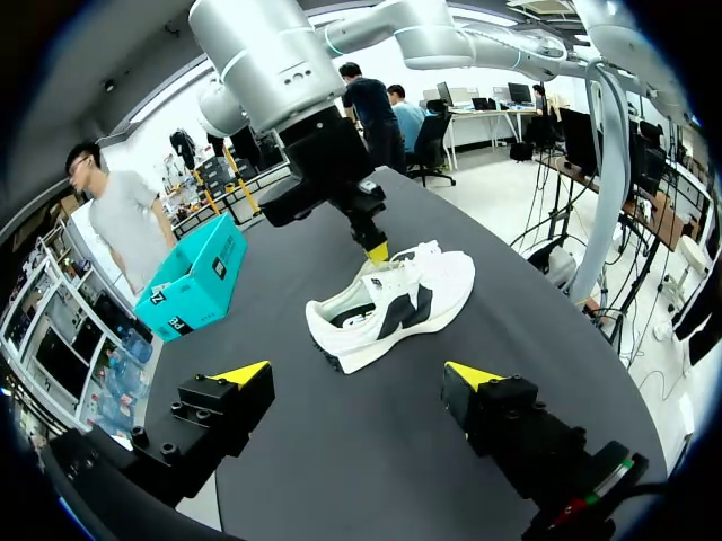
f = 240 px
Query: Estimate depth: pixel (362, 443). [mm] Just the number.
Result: 257
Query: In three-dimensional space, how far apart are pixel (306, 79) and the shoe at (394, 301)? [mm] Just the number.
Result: 278
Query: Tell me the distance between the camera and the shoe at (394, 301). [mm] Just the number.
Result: 319
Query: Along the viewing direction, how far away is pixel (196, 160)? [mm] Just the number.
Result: 2215
